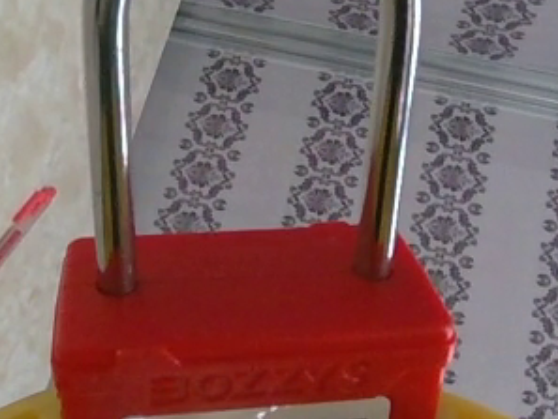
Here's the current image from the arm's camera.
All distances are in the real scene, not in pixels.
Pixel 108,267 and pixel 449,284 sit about 73.5 centimetres from each other.
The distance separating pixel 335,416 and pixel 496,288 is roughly 73.6 centimetres.
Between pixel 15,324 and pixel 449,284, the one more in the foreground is pixel 15,324.
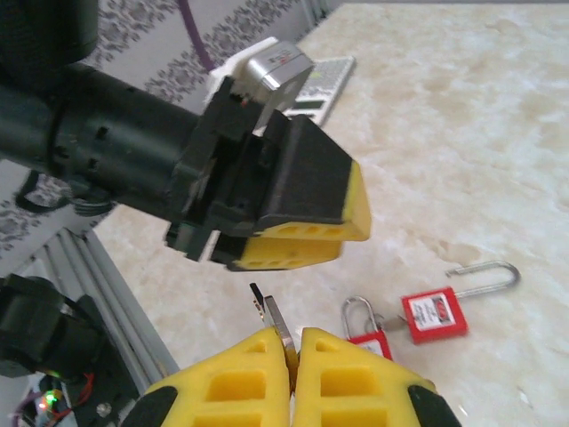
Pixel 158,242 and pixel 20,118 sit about 40.2 centimetres from each other.
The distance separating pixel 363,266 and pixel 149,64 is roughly 55.1 centimetres.
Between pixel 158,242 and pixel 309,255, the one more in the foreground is pixel 309,255.
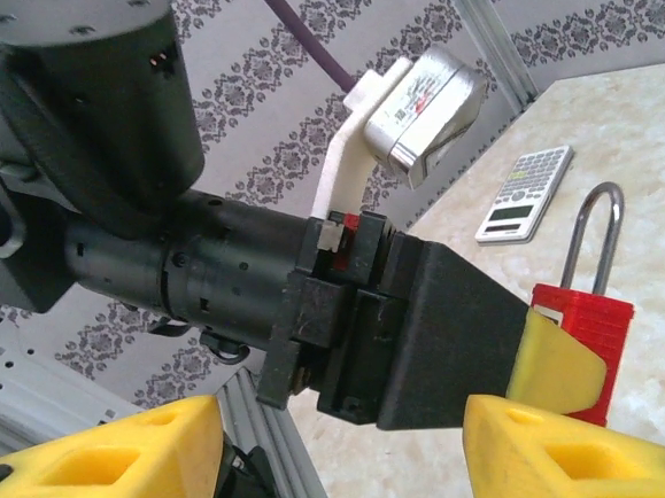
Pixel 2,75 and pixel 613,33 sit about 76.7 centimetres from each other.
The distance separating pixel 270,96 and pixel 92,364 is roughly 50.6 centimetres.
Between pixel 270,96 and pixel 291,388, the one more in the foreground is pixel 291,388.
